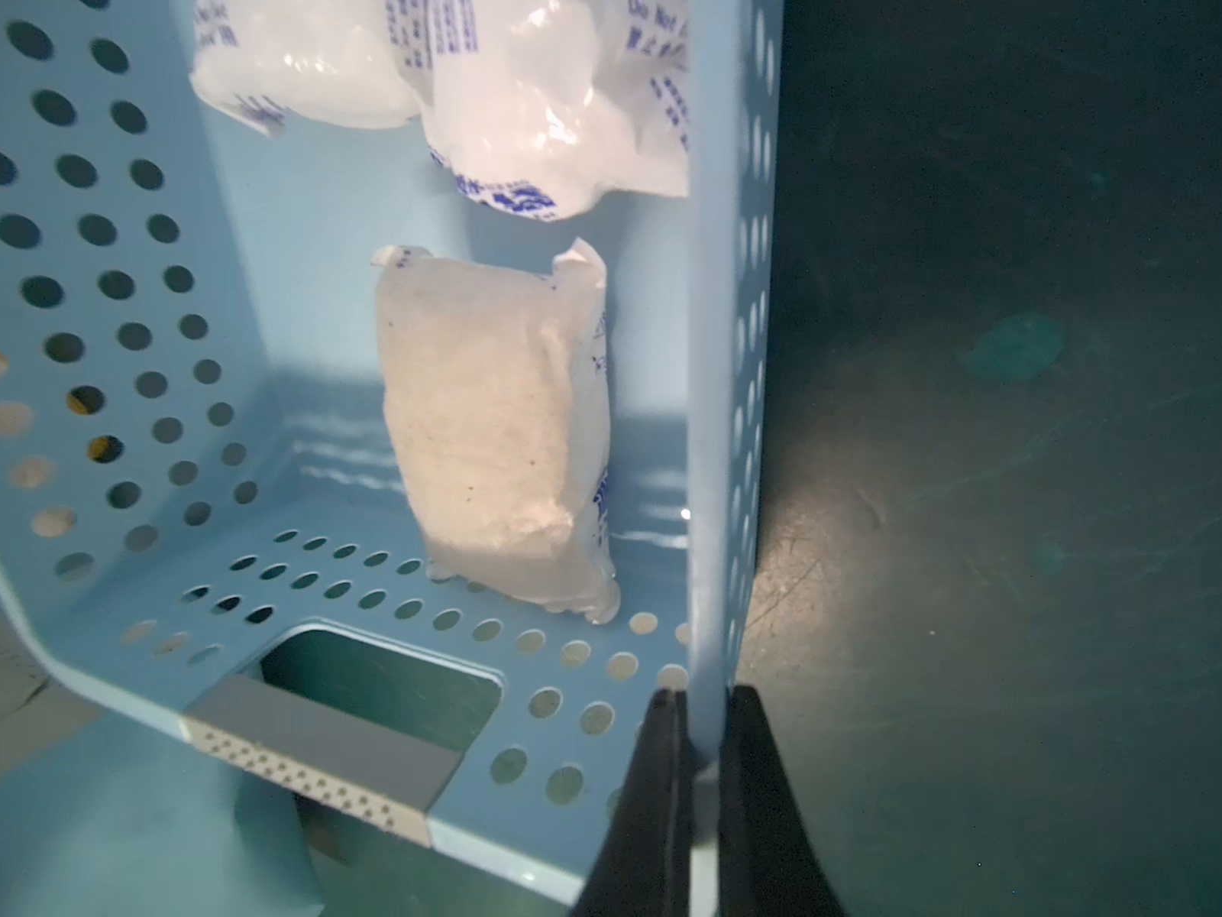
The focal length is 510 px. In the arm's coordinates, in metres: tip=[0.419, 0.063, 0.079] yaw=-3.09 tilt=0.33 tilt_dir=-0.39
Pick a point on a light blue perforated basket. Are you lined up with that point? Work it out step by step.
Light blue perforated basket: at (170, 437)
Spot straight below the gripper: (749, 543)
Offset right in the picture ≈ -0.184 m
Offset up in the picture ≈ 0.024 m
Picture right, in the arm's axes = (cos(yaw), sin(yaw)) = (cos(-3.09), sin(-3.09)) = (-0.999, -0.052)
Picture up, in the arm's axes = (-sin(yaw), cos(yaw)) = (0.052, -0.999)
Move = offset right * picture right + offset up * picture up = -0.184 * (-0.999, -0.052) + 0.024 * (0.052, -0.999) = (0.185, -0.014) m
Goal = tip + move = (0.419, 0.063) + (0.185, -0.014) = (0.604, 0.049) m
Length of the move = sqrt(0.185^2 + (-0.014)^2) = 0.186 m
Lined up (within 0.02 m)? 0.186 >= 0.02, so no
